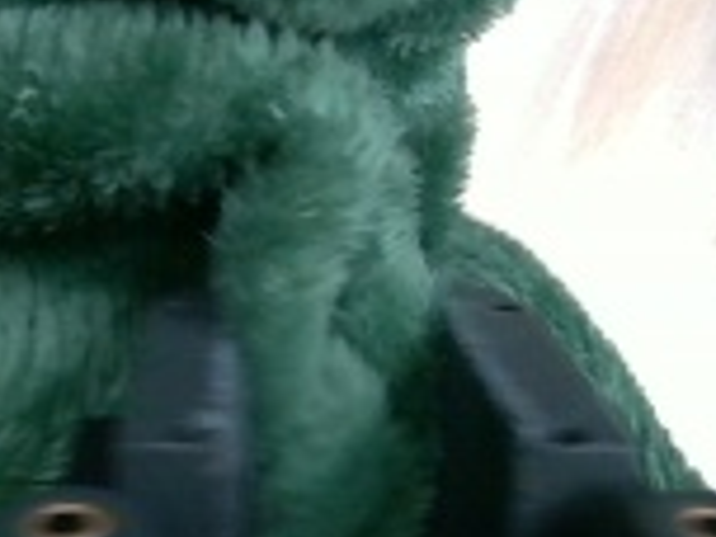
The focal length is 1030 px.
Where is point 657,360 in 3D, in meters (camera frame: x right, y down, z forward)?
(0.046, 0.015, 0.167)

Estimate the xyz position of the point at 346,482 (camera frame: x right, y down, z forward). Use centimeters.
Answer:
(-0.1, 1.8, 8.5)

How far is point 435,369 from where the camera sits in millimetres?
95

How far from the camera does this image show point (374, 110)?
91 mm

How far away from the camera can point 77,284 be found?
0.089 meters

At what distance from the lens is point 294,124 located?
87mm

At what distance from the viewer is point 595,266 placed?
0.173 m

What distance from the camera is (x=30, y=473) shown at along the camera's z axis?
8.1 centimetres

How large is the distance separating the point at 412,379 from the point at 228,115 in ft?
0.096

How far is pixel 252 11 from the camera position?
0.277ft

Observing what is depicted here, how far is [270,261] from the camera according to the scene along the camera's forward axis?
0.292 ft

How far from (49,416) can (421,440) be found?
33mm

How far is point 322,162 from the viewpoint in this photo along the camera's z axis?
8.8 cm

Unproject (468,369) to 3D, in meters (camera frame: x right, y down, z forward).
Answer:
(0.009, 0.009, 0.087)
